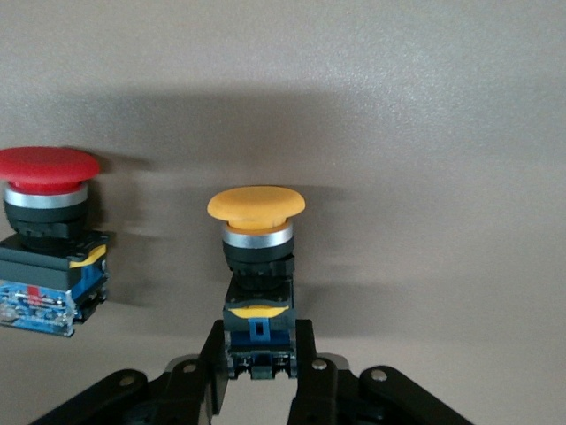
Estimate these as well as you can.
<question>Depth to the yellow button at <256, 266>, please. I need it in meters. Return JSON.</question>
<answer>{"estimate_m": 0.138}</answer>
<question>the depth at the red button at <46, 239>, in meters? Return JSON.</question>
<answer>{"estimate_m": 0.142}</answer>
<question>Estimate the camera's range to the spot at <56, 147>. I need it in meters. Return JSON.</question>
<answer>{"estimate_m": 0.151}</answer>
